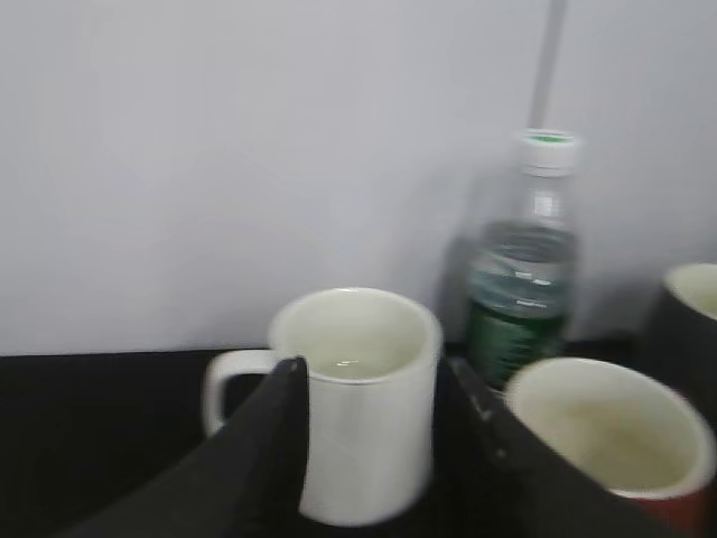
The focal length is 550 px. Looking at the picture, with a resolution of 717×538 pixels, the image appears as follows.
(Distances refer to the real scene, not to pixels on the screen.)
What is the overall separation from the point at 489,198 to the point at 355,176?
98 millimetres

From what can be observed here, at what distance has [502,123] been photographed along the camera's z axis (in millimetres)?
373

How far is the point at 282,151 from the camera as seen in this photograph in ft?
1.20

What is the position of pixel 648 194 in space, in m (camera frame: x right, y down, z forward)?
(0.210, -0.041, 0.403)

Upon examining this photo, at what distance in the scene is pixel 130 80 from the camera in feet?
1.10

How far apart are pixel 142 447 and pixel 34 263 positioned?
0.517ft

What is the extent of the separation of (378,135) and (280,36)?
8.6cm

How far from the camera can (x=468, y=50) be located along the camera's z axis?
348 mm

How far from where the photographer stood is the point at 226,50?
0.33 metres

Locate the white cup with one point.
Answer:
[360,397]

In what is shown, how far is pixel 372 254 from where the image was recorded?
0.41m

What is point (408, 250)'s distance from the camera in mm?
411

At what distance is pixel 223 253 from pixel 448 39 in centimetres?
21.0

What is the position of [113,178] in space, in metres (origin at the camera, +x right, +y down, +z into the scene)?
(-0.160, -0.047, 0.363)

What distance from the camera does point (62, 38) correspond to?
12.71 inches
